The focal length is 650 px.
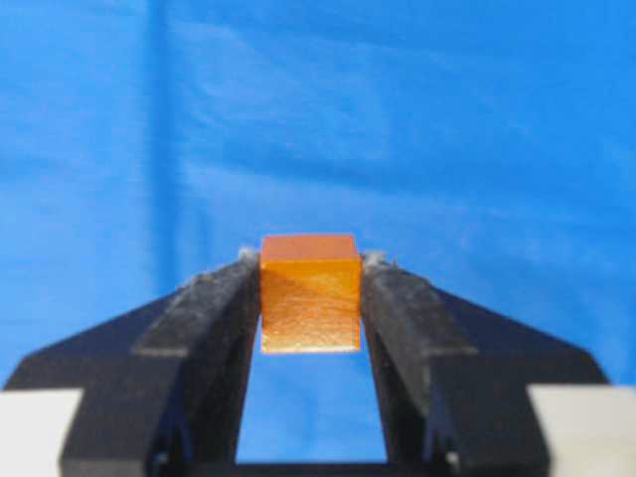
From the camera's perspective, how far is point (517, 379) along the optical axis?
0.080 metres

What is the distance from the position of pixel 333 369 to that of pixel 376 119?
0.471 feet

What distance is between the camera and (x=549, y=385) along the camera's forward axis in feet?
0.257

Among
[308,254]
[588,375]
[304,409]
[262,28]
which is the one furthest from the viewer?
[304,409]

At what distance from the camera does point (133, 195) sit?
34.4 centimetres

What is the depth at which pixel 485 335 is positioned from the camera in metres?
0.093

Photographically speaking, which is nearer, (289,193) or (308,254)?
(308,254)

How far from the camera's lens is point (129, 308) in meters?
0.361

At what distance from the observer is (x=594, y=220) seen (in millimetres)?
354

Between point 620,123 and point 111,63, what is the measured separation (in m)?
0.265

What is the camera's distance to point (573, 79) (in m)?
0.333

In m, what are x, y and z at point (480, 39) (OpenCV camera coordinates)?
(0.084, -0.105, 0.325)

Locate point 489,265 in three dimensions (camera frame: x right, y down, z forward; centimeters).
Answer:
(9.8, 1.0, 36.0)

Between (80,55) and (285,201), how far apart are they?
12.6cm

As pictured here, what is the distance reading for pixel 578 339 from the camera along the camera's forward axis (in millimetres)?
374

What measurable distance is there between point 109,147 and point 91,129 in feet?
0.041

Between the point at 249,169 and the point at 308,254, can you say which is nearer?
the point at 308,254
